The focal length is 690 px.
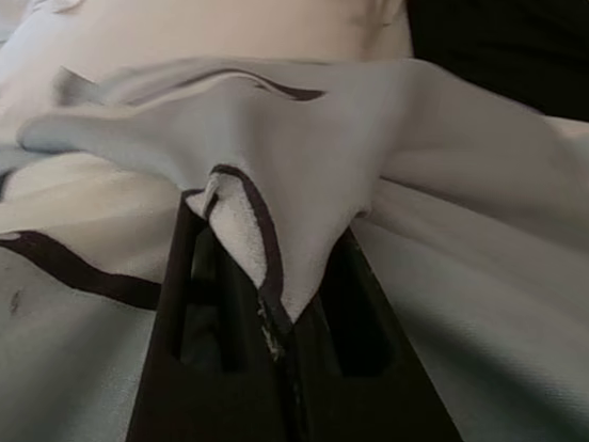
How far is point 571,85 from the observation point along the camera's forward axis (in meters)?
0.755

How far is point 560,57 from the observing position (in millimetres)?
776

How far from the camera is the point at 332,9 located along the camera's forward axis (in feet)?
2.268

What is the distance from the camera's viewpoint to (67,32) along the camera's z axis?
631 millimetres

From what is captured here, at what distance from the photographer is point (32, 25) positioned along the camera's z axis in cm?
65.1

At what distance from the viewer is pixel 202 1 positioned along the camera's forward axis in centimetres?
64.3

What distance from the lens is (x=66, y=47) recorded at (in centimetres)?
62.8

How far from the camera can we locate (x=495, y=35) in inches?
31.07
